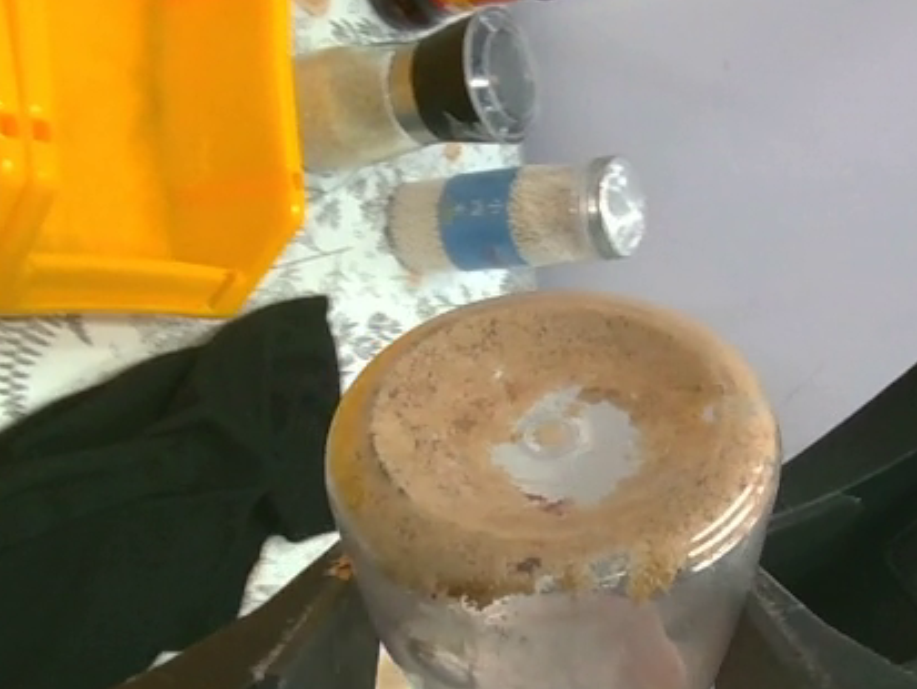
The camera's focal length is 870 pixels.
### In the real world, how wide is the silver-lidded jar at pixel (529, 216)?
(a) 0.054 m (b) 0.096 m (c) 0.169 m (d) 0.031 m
a

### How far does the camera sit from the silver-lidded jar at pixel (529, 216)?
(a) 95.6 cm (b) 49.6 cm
b

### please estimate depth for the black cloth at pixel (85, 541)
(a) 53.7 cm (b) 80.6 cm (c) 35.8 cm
c

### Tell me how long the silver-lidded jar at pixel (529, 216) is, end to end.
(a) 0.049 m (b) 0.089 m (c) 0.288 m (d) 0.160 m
d

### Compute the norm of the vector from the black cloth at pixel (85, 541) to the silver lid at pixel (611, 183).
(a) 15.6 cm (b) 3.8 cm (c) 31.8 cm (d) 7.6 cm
c

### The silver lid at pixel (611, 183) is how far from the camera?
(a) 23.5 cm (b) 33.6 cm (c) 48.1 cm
c

